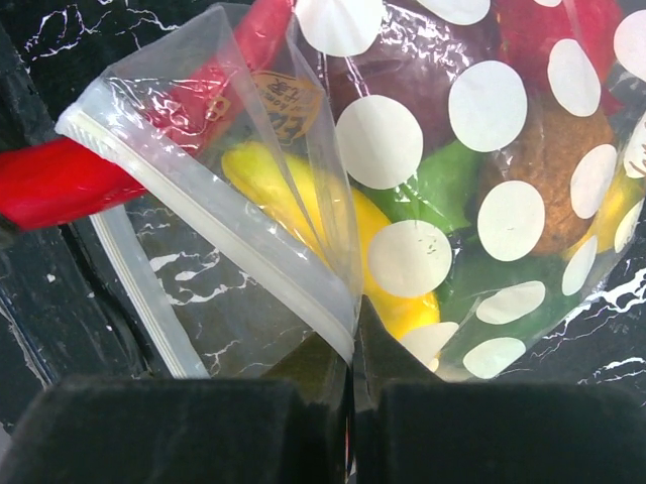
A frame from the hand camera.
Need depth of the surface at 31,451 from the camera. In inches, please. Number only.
1.3
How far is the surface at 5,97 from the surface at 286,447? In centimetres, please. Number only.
34.2
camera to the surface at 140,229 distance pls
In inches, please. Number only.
12.0
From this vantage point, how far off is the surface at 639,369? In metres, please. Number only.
0.288
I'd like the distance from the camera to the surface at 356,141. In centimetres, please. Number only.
13.8
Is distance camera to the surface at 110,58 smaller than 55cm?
Yes.
